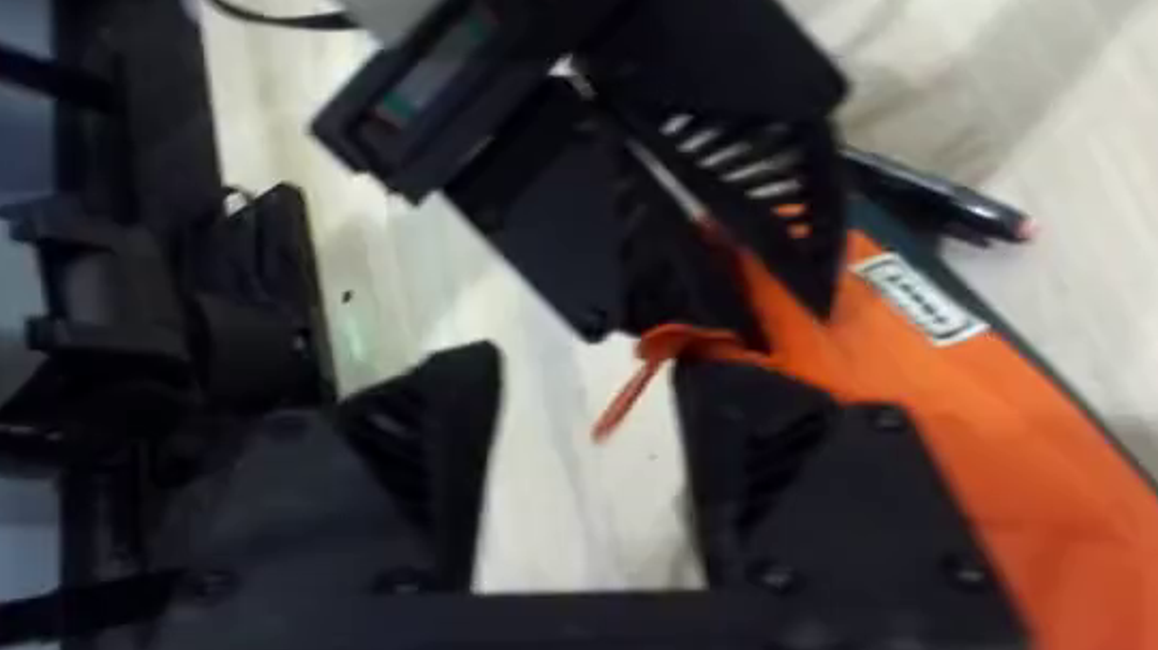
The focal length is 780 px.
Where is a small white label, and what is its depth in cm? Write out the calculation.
Location: (931, 312)
Opposite edges: (865, 260), (965, 337)
Size in the image = sqrt((965 - 865)**2 + (337 - 260)**2) = 126 px
Real size ~ 3.6 cm
Depth = focal length * real size / size in the image = 780 * 3.6 / 126 = 22.3 cm
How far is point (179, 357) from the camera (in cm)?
33.9
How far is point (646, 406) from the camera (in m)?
0.33
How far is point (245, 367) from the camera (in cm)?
39.2
